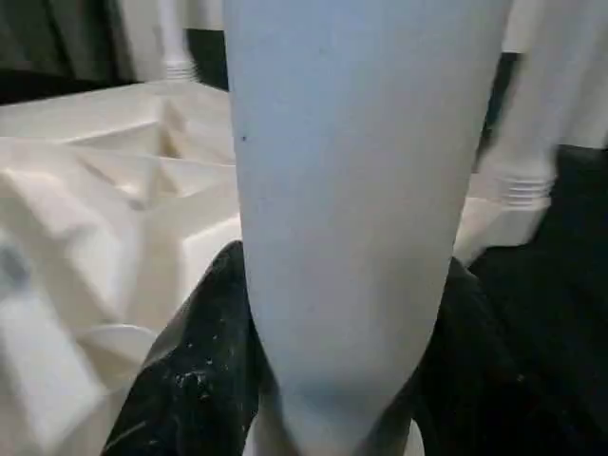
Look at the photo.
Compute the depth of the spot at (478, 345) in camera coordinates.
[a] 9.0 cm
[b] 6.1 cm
b
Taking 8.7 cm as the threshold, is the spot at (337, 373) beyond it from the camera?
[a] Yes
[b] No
b
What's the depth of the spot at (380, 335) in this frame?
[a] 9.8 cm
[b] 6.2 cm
b
